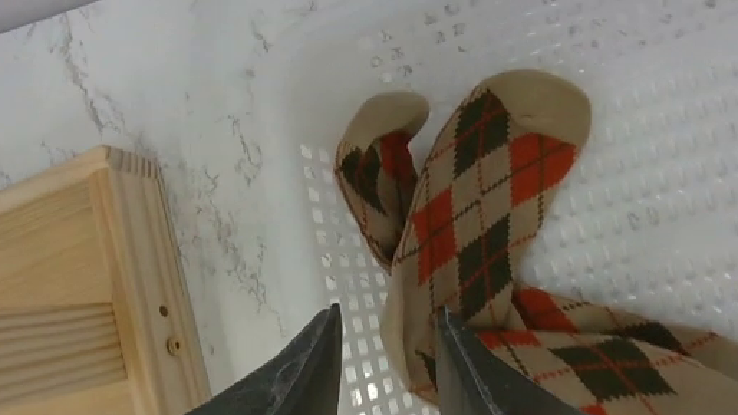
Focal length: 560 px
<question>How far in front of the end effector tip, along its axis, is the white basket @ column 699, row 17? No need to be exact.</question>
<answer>20 cm</answer>
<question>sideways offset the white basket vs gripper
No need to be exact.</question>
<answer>Right by 17 cm</answer>
